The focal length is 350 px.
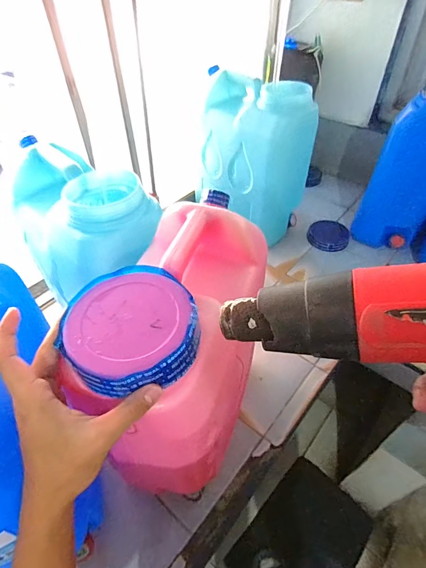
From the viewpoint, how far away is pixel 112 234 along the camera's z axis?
52.2cm

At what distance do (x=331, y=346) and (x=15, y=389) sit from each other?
0.25 meters

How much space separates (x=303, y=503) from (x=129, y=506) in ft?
4.34

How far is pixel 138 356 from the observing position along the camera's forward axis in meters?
0.29

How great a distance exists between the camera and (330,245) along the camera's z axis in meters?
1.13

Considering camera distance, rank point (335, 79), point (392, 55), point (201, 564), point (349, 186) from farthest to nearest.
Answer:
1. point (349, 186)
2. point (335, 79)
3. point (392, 55)
4. point (201, 564)

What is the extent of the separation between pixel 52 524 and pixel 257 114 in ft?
2.83

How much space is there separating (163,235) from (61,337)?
0.23m

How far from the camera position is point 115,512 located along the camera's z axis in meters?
0.59

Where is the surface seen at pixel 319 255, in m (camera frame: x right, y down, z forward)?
(0.337, -0.090, 1.117)

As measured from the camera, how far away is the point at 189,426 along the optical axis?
0.35 m

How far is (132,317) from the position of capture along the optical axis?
315 millimetres

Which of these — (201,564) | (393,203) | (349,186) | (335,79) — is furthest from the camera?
(349,186)

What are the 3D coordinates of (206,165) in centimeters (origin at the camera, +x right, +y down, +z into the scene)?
(-2.3, -35.8, 105.4)

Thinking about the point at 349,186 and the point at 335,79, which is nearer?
the point at 335,79

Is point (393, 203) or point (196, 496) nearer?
point (196, 496)

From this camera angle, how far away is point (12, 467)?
30.5 centimetres

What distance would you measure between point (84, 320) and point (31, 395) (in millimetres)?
74

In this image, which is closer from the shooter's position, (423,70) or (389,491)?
(423,70)

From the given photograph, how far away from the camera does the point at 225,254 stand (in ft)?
1.48

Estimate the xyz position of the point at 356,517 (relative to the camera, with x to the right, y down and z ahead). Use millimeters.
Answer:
(642, 1054, 1566)

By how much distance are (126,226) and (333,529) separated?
1710mm

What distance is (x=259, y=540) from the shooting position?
4.908ft
